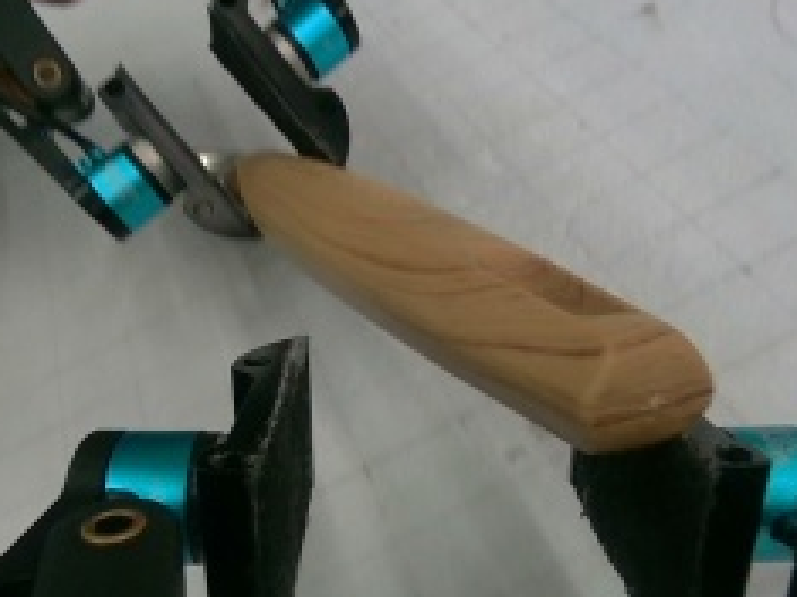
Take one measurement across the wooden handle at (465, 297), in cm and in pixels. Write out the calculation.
Actual size ≈ 1.7 cm
Edge pixels: (433, 359), (497, 239)
Size in pixels = √((497 - 433)² + (359 - 239)²) = 136 px
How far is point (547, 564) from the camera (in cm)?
14.0
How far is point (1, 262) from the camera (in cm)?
26.4
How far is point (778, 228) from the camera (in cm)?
16.5
